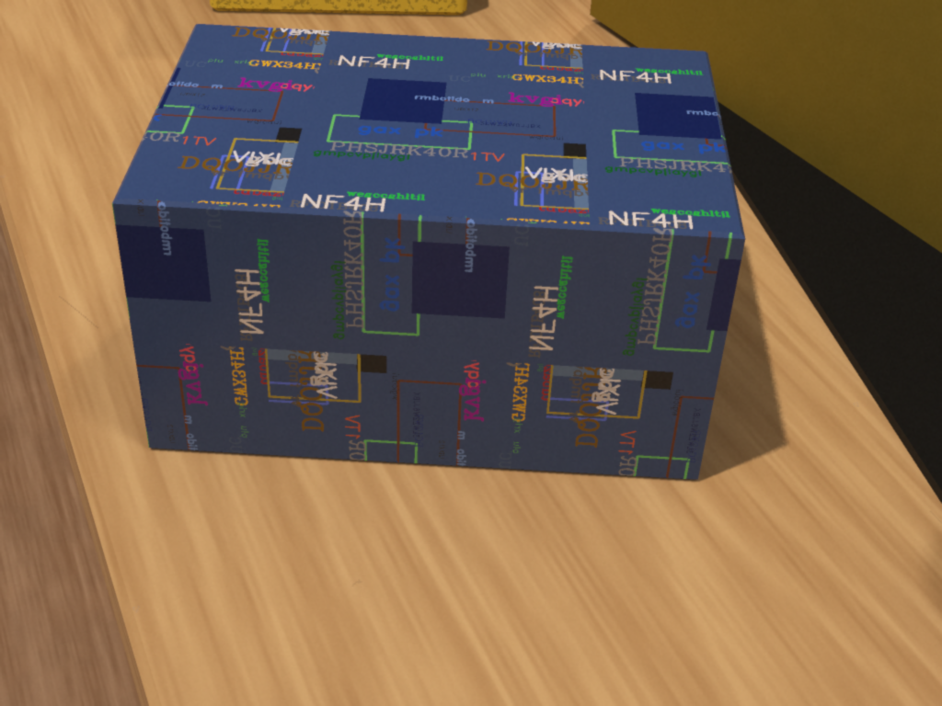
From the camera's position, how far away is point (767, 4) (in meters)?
0.40

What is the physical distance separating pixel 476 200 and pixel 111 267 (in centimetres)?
13.0

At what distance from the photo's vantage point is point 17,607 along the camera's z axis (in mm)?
1180

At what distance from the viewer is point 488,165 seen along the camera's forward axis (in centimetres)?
27.5

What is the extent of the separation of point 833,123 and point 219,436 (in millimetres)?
203

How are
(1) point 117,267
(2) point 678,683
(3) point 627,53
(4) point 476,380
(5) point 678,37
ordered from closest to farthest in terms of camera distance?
(2) point 678,683 → (4) point 476,380 → (3) point 627,53 → (1) point 117,267 → (5) point 678,37

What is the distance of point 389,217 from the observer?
0.26 meters

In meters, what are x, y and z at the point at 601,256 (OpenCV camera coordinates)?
(0.025, -0.019, 0.263)

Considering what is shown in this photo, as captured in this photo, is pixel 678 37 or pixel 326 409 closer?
pixel 326 409

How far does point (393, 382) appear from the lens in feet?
0.94

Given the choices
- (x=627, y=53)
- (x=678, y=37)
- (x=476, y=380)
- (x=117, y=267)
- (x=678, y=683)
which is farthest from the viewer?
(x=678, y=37)

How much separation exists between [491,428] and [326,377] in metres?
0.04

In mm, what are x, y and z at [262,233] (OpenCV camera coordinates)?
(-40, -23, 263)

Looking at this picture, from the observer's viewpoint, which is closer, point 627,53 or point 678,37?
point 627,53

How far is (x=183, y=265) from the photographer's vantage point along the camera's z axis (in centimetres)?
26.8

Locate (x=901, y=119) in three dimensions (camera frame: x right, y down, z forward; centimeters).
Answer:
(11.6, -6.3, 36.7)

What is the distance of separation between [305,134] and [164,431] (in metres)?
0.07

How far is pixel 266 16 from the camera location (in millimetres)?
473

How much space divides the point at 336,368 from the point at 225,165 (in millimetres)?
47

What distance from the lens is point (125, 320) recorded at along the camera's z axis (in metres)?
0.34

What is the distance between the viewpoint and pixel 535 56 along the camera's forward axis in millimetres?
313
